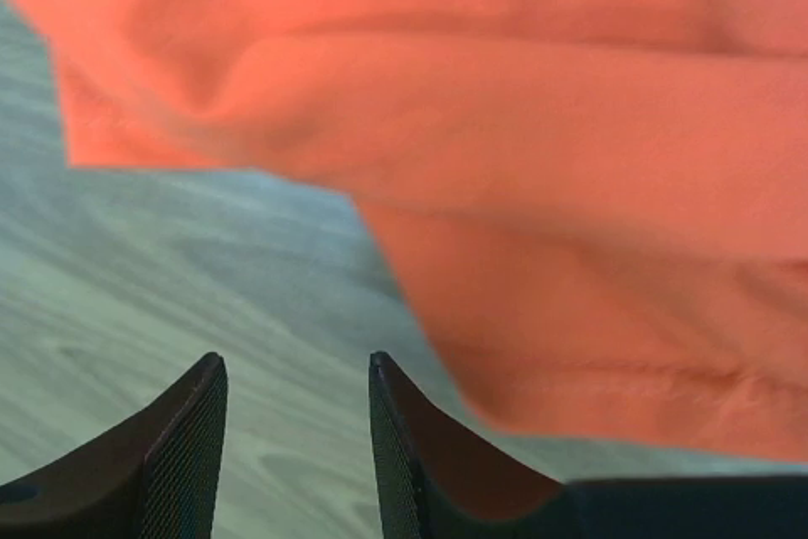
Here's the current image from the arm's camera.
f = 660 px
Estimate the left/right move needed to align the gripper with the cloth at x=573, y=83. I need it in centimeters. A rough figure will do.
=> right: 5
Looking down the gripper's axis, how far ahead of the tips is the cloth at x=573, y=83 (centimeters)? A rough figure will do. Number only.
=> 2
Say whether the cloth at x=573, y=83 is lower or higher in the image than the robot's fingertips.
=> higher
